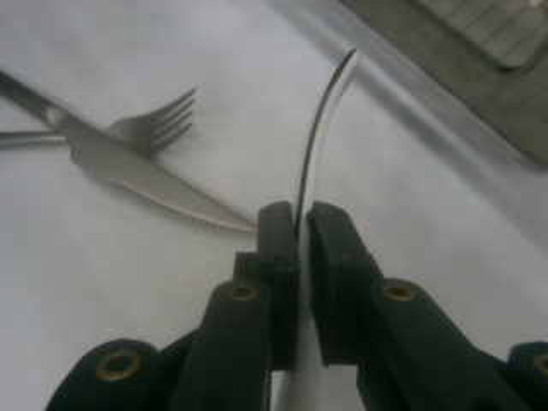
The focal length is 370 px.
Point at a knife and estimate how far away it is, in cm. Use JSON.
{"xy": [101, 156], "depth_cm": 17.6}
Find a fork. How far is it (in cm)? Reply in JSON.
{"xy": [148, 132], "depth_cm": 18.1}
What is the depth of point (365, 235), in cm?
15.2
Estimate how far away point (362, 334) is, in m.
0.07
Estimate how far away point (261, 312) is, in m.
0.06
